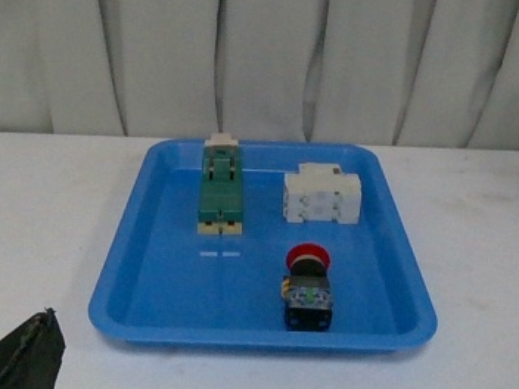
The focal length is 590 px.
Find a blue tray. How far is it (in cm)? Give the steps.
Pixel: (176, 285)
Edge pixels: (114, 241), (411, 250)
Size in the image = sqrt((411 - 114)^2 + (250 - 241)^2) = 297 px
Actual size: about 25.7 cm
Depth = focal length * actual size / size in the image = 590 * 25.7 / 297 = 51.1 cm
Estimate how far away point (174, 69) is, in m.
0.69
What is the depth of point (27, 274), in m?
0.52
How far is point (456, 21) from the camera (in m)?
0.64
